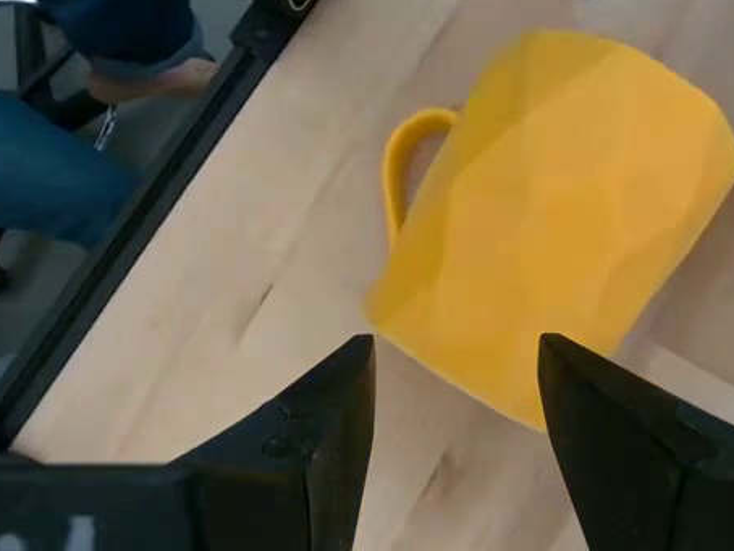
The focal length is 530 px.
Estimate the distance between the fingertips and the yellow-orange faceted mug at column 584, row 170. roughly 5.7 centimeters
Estimate the distance between the fingertips and the handle at column 429, row 121. roughly 13.3 centimeters
